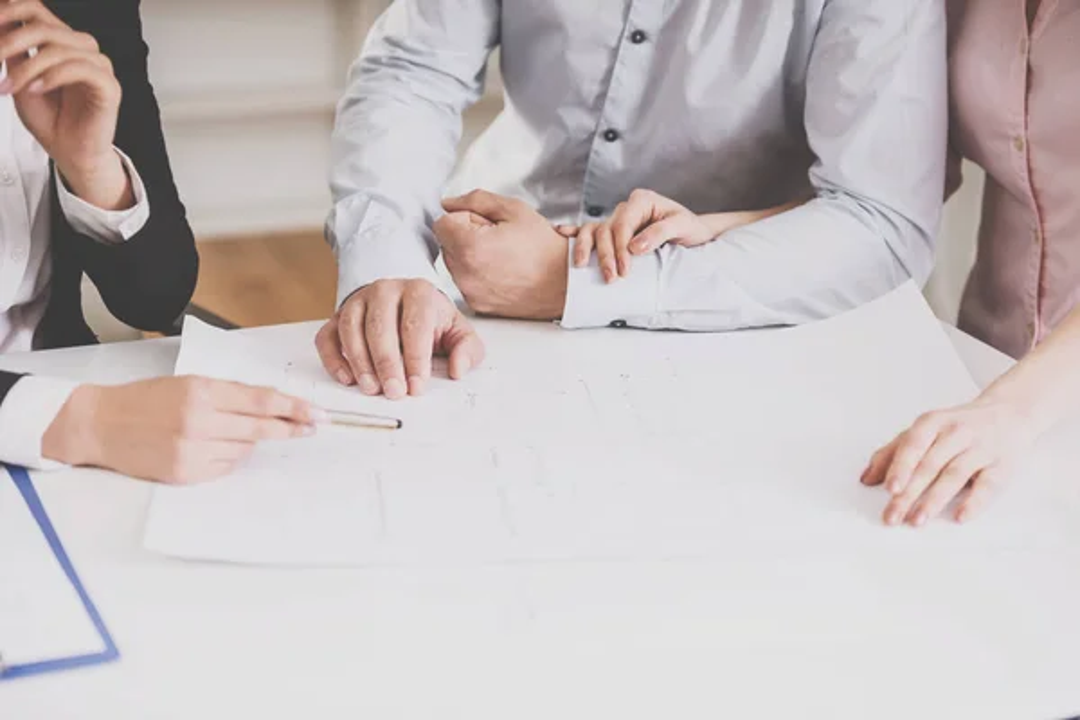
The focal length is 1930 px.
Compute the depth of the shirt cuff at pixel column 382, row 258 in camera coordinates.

About 5.4 feet

